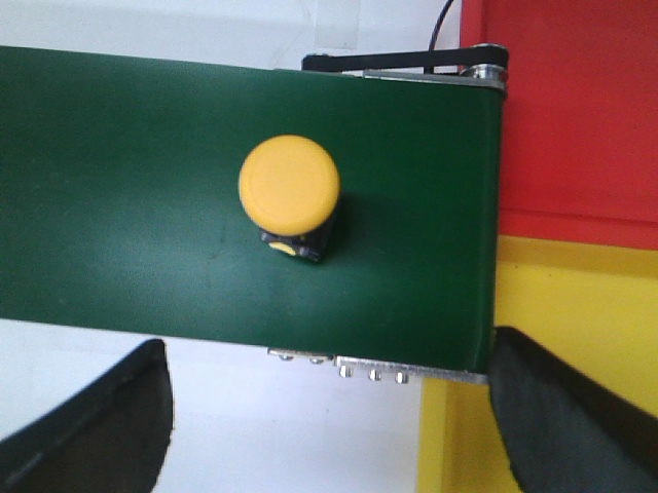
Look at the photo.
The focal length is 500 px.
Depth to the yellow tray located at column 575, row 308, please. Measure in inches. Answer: Around 12.5 inches.
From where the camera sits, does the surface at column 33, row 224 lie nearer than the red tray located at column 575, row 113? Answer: Yep.
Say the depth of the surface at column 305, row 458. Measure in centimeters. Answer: Around 30.8 centimeters.
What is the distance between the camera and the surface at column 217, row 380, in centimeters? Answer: Around 31.8 centimeters.
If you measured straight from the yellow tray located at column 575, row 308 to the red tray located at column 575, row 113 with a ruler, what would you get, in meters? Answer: Around 0.131 meters.
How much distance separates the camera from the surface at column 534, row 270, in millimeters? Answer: Around 322 millimeters.
